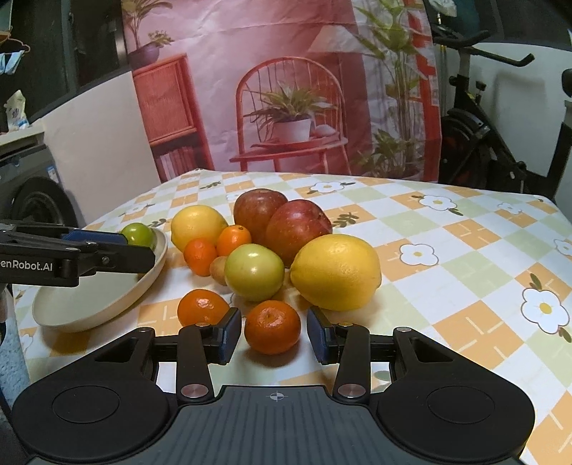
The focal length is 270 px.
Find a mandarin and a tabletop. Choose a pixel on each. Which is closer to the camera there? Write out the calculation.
Mandarin: pixel (272, 331), depth ≈ 15.0 cm
Tabletop: pixel (465, 250), depth ≈ 21.8 cm
Comparison: 15.0 < 21.8
Closer to the camera: mandarin
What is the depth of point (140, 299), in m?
0.25
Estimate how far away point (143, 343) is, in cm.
7.6
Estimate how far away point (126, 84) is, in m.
0.92
